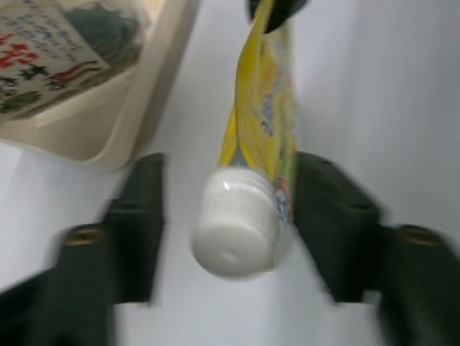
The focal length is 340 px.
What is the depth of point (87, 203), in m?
0.312
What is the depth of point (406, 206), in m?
0.241
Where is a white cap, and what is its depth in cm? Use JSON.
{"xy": [236, 232], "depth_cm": 7.4}
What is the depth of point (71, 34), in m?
0.227
